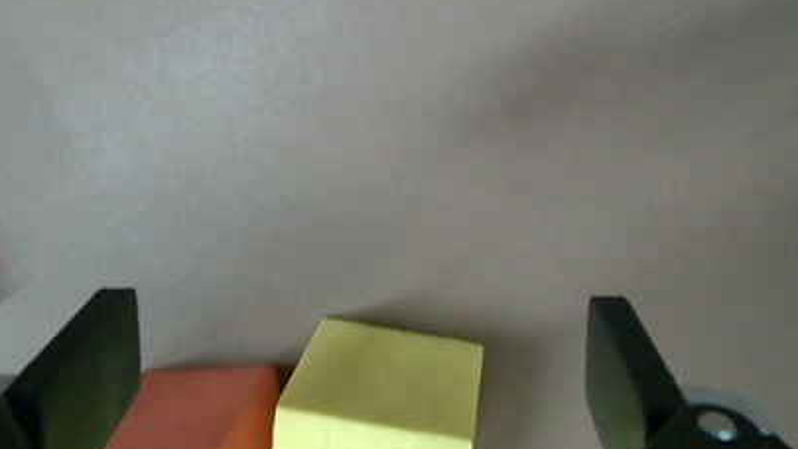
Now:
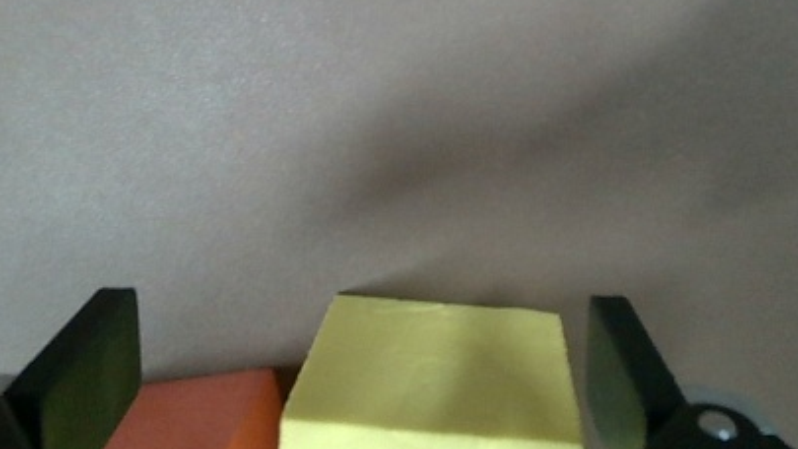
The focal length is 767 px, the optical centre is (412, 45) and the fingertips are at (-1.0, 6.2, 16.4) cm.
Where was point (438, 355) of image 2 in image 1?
[392, 367]
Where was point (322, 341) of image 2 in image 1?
[310, 352]
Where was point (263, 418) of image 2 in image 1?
[265, 403]
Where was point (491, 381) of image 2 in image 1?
[427, 393]
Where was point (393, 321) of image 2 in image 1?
[362, 341]
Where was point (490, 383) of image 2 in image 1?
[425, 395]
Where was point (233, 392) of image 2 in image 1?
[243, 383]
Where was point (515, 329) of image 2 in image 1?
[449, 353]
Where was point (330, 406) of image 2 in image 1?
[311, 401]
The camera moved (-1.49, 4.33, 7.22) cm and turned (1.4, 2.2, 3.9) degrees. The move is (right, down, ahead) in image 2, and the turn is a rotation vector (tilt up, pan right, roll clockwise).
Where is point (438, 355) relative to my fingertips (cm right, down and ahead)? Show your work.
Same point in image 1: (392, 367)
Lens distortion: small
Corrected for the turn = (392, 367) rotated by (-1.4, -2.2, -3.9) degrees = (385, 391)
Shift in x = 385 − 438 = -53 px
Pixels from centre = 385 − 412 = -27 px
Depth = (focal length × move right − pixels from centre × move ahead) / shift = (767 × (-1.49) − (-27) × 7.22) / (-53) = (-1142.83 − (-194.94)) / (-53) = -947.89 / (-53) = 17.9 cm
Right of the camera = (x − centre x) × depth / focal length = (438 − 412) × 17.9 / 767 = 0.6 cm
Down from the camera = (y − centre y) × depth / focal length = (355 − 45) × 17.9 / 767 = 7.2 cm
Offset = (right, down, depth) − fingertips = (0.6, 7.2, 17.9) − (-1.0, 6.2, 16.4) = (1.6, 1.0, 1.5) cm
Between the fingers? maybe
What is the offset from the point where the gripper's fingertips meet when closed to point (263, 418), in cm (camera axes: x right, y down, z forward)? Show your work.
Same point in image 1: (265, 403)
Lens distortion: small, but the point shifts too little to triangulate reliably
Estimated depth ≈ 21.0 cm
Right of the camera = (x − centre x) × depth / focal length = (263 − 412) × 21.0 / 767 = -4.1 cm
Down from the camera = (y − centre y) × depth / focal length = (418 − 45) × 21.0 / 767 = 10.2 cm
Offset = (right, down, depth) − fingertips = (-4.1, 10.2, 21.0) − (-1.0, 6.2, 16.4) = (-3.1, 4.0, 4.6) cm
Between the fingers? no
